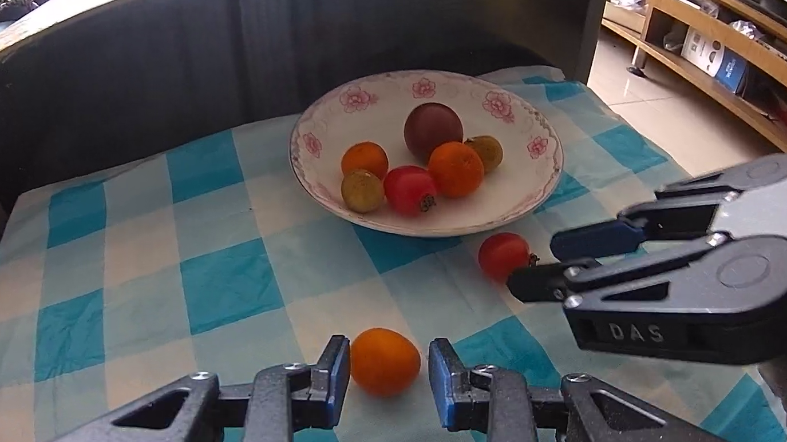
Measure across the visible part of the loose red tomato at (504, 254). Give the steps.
True span ≈ 2.9 cm
Opposite edges: (482, 271), (525, 239)
Apparent span = √((525 − 482)² + (271 − 239)²) = 54 px
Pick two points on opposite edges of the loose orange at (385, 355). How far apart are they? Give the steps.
True span ≈ 3.1 cm
Opposite edges: (385, 328), (387, 397)
Apparent span = √((387 − 385)² + (397 − 328)²) = 69 px
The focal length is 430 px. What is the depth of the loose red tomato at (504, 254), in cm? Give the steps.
Distance from the camera = focal length × true span ÷ apparent span = 430 × 2.9 ÷ 54 = 23.1 cm
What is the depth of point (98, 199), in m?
0.26
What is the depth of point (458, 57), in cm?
35.2
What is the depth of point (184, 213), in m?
0.26
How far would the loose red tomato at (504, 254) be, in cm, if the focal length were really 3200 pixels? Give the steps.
Distance from the camera = focal length × true span ÷ apparent span = 3200 × 2.9 ÷ 54 = 171.9 cm
